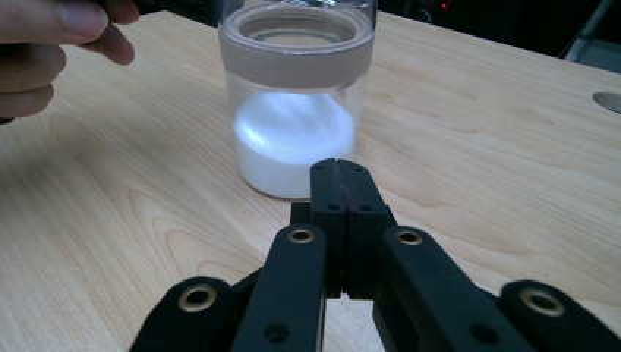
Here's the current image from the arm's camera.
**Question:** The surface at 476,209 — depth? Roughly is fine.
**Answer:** The camera is 20 centimeters from the surface at 476,209.

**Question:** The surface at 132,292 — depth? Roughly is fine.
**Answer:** The camera is 15 centimeters from the surface at 132,292.

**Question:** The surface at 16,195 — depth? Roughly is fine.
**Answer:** The camera is 19 centimeters from the surface at 16,195.

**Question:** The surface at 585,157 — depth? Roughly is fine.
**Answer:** The camera is 24 centimeters from the surface at 585,157.

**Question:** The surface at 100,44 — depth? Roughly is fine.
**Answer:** The camera is 17 centimeters from the surface at 100,44.

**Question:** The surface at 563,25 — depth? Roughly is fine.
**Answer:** The camera is 132 centimeters from the surface at 563,25.

